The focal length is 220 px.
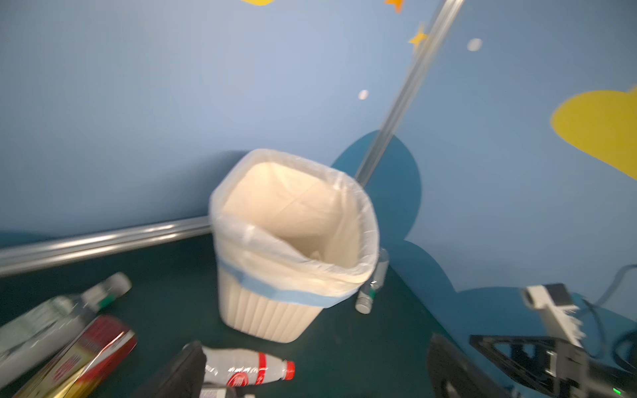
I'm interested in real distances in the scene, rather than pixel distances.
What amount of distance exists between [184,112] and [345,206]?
330 millimetres

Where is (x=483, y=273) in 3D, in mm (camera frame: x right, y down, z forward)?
(464, 143, 608)

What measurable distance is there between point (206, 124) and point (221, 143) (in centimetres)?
4.9

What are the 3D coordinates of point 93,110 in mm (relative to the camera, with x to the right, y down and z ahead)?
(-316, -144, 320)

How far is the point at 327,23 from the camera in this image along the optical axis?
43.0 centimetres

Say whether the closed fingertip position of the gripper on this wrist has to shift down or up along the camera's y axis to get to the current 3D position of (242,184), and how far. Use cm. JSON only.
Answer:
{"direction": "up", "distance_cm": 10.1}

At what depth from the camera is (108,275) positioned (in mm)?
457

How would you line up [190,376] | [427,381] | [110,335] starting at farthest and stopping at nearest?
[427,381]
[110,335]
[190,376]

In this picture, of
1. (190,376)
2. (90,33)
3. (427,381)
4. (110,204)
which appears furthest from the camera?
(427,381)

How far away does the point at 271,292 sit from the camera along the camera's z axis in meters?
0.32

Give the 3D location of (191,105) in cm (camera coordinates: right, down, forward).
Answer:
(-21.5, -18.2, 39.0)

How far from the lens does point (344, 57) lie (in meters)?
0.50

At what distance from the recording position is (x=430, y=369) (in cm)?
8.8

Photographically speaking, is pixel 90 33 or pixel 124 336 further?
pixel 124 336

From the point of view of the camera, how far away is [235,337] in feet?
1.51

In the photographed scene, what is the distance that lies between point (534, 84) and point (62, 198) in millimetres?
926

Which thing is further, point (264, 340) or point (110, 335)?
point (264, 340)

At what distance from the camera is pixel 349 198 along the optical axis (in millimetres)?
431

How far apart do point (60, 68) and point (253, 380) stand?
19.64 inches

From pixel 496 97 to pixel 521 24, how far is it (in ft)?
0.43

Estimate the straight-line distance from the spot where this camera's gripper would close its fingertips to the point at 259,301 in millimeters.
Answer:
301

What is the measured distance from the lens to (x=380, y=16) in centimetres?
48.4

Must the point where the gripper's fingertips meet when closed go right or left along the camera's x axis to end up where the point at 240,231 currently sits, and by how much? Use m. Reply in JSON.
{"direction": "left", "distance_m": 0.090}

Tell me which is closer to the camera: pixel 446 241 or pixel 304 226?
pixel 304 226

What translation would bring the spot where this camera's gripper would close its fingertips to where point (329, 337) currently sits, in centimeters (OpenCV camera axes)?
(4.0, 21.8, 44.0)

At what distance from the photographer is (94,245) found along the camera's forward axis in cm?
42.0

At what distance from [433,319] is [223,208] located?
0.70 metres
